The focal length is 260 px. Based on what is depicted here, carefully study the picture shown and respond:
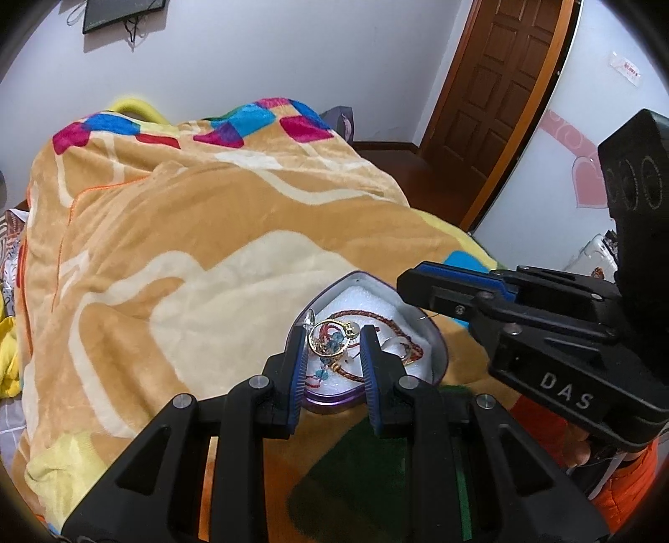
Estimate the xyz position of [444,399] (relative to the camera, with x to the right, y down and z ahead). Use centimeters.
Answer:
(3.7, 4.4, 7.3)

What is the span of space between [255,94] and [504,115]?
1.55 meters

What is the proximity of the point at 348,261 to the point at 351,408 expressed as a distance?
12.6 cm

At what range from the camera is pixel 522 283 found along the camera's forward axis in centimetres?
11.5

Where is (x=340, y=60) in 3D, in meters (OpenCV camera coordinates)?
(0.034, -1.215, 1.128)

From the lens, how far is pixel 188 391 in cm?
13.4

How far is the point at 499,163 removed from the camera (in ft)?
2.90

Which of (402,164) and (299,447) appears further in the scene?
(402,164)

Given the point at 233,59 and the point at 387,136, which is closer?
the point at 233,59

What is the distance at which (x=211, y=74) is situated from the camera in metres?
0.86

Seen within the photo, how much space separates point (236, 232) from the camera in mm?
213

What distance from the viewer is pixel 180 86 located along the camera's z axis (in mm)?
817

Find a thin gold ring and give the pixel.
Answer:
[328, 337]

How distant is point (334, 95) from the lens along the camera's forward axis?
4.324 feet

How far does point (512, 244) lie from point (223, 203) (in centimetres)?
119.6

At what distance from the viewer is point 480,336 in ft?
0.26

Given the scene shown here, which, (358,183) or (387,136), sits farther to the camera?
(387,136)

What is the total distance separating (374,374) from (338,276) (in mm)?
133

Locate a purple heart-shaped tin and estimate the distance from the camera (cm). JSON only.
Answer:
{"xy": [435, 359], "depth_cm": 14.9}
